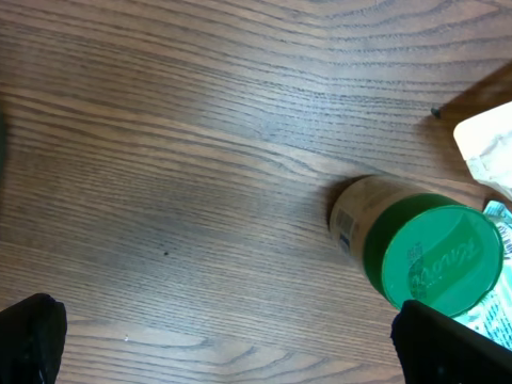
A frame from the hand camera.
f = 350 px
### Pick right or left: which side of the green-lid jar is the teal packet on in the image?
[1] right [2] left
1

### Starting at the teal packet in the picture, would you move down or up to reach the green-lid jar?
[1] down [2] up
2

